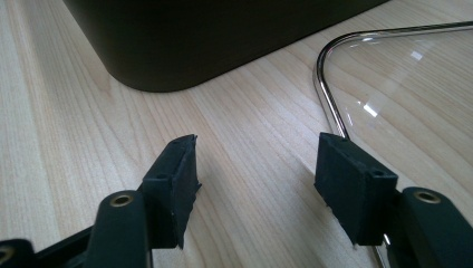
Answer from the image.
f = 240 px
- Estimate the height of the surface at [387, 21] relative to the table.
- 0.0 centimetres
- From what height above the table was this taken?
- 10.3 centimetres
